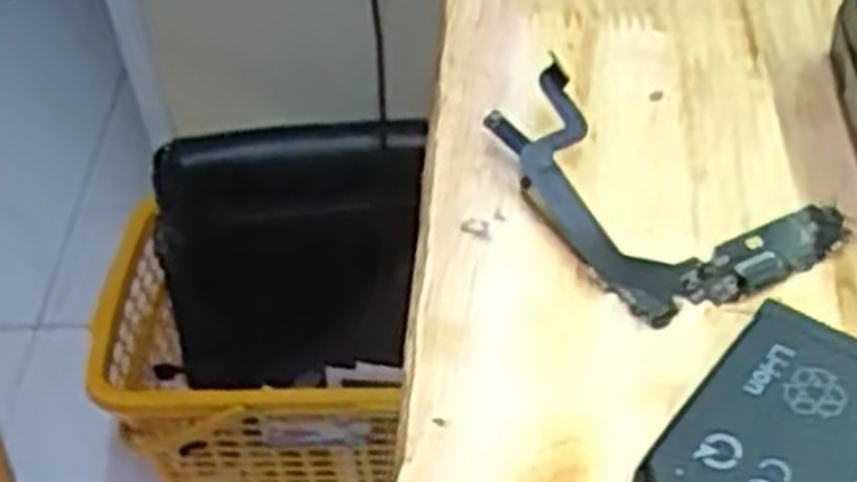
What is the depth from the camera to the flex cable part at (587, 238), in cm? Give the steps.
Opposite edges: (485, 116), (789, 277)
Real span across the view: about 9.2 cm
Apparent span = sqrt((789 - 485)^2 + (277 - 116)^2) = 344 px
Focal length: about 1200 px
Distance from the camera = focal length * real span / apparent span = 1200 * 9.2 / 344 = 32.1 cm
